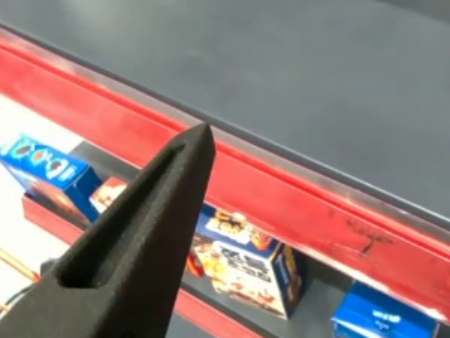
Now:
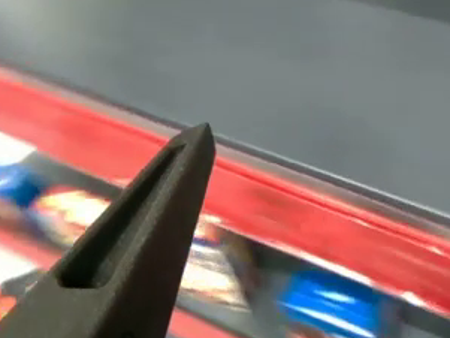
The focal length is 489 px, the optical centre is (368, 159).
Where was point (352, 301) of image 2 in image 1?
[397, 320]
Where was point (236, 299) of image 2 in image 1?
[280, 307]
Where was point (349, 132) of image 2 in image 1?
[433, 161]
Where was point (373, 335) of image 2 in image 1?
out of view
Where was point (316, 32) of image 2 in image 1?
[398, 51]
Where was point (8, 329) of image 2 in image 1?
on the gripper
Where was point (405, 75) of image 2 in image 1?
out of view
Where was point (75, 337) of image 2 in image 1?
on the gripper
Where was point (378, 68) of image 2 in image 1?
out of view
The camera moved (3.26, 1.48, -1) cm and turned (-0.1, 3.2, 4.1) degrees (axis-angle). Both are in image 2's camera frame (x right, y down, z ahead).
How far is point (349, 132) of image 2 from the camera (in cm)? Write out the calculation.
In image 1: (433, 161)
Lens distortion: small
Without the rotation = (433, 161) rotated by (0.1, -3.2, -4.1) degrees = (405, 156)
Disparity in x = 405 − 349 = 56 px
Pixels from centre = 405 − 368 = 37 px
Depth = (focal length × move right − pixels from centre × move ahead) / disparity = (489 × 3.26 − 37 × (-1)) / 56 = (1594.14 − (-37)) / 56 = 1631.14 / 56 = 29.1 cm
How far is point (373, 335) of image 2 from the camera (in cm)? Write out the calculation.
In image 1: out of view, so can't triangulate
Estimated depth ≈ 50.0 cm
